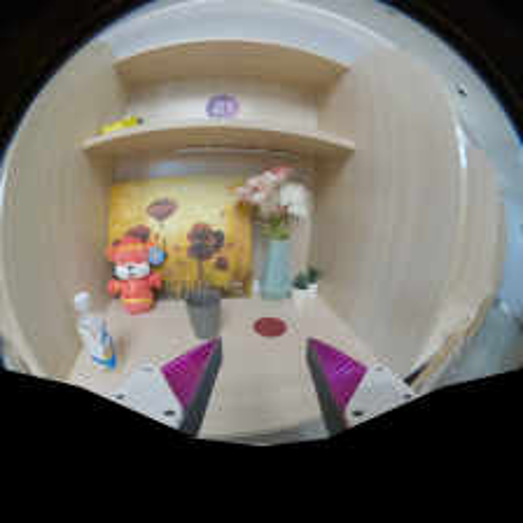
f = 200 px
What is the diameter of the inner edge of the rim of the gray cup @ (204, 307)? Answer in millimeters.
84 mm
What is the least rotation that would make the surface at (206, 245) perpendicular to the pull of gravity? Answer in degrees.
77 deg
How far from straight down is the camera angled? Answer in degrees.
71 deg
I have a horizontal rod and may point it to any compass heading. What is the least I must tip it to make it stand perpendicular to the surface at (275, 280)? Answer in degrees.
2 deg
